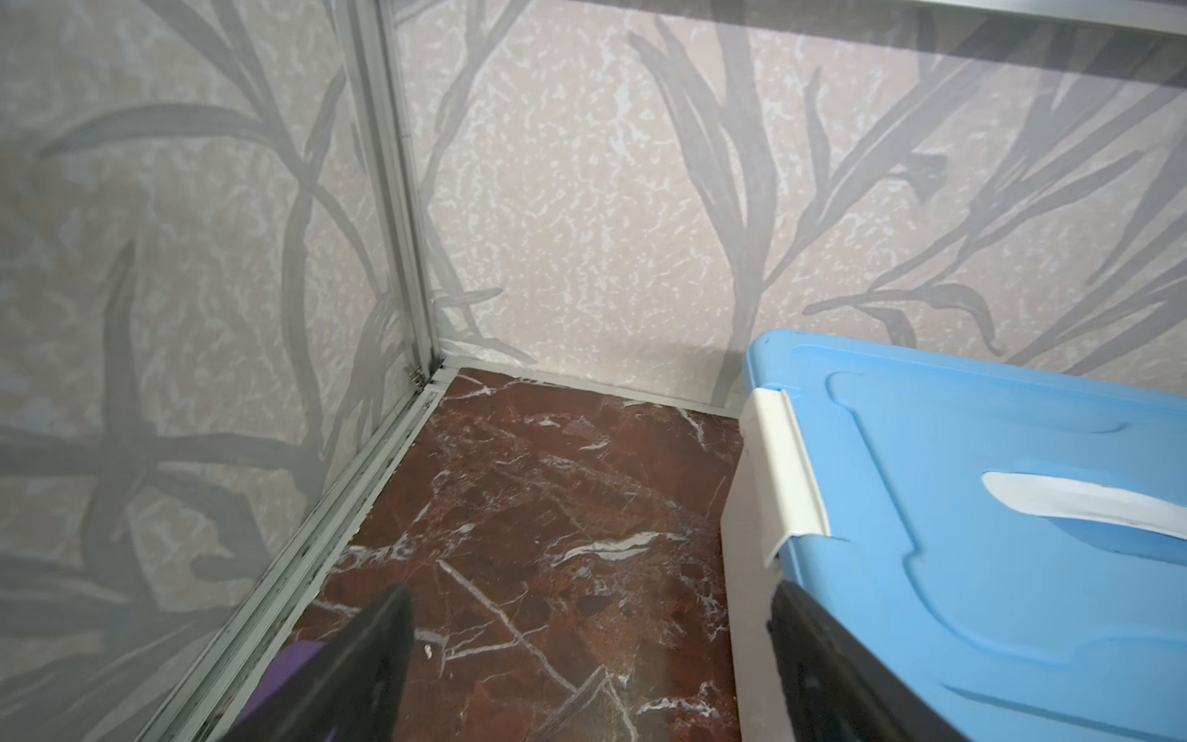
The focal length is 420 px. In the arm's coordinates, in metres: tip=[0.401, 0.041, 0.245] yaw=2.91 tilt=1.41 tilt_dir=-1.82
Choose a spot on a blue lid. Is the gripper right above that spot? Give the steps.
Blue lid: pixel (1024, 616)
Spot straight below the gripper: below the image
Error right in the image ≈ 0.178 m
Error up in the image ≈ 0.031 m
Image right, in the arm's axes = (cos(yaw), sin(yaw)) = (cos(2.91), sin(2.91)) = (-0.973, 0.230)
Image up, in the arm's axes = (-sin(yaw), cos(yaw)) = (-0.230, -0.973)
Move = error right × image right + error up × image up = 0.178 × (-0.973, 0.230) + 0.031 × (-0.230, -0.973) = (-0.180, 0.011) m
Goal = tip + move = (0.401, 0.041) + (-0.180, 0.011) = (0.221, 0.052) m
Length of the move = √((-0.180)² + 0.011²) = 0.180 m
Lined up (within 0.02 m)? 0.180 ≥ 0.02, so no
